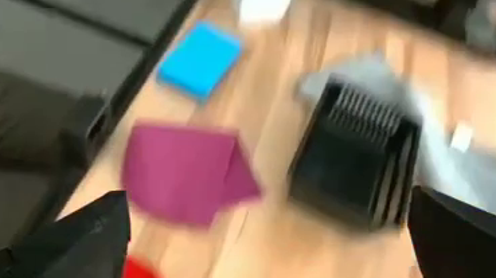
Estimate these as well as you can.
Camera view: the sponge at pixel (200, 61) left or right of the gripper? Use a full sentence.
For alignment with the sponge at pixel (200, 61), the direction of travel is left.
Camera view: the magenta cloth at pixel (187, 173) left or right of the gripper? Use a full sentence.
For alignment with the magenta cloth at pixel (187, 173), the direction of travel is left.
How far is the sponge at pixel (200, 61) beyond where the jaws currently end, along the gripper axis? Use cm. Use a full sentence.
Along the gripper's pointing direction, the sponge at pixel (200, 61) lies ahead of the fingertips by 41.4 cm.
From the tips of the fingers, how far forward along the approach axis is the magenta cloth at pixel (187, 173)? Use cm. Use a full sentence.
Measured along the approach axis, the fingertips are short of the magenta cloth at pixel (187, 173) by 28.2 cm.
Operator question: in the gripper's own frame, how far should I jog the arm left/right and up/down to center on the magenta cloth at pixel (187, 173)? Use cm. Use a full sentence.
The alignment correction needed for the magenta cloth at pixel (187, 173) in the tool frame is 5.8 cm to the left and 12.1 cm down.
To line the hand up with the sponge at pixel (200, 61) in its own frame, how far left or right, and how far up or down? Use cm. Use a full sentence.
The sideways and vertical offset from the gripper's axis to the sponge at pixel (200, 61) is 5.3 cm to the left and 3.8 cm down.
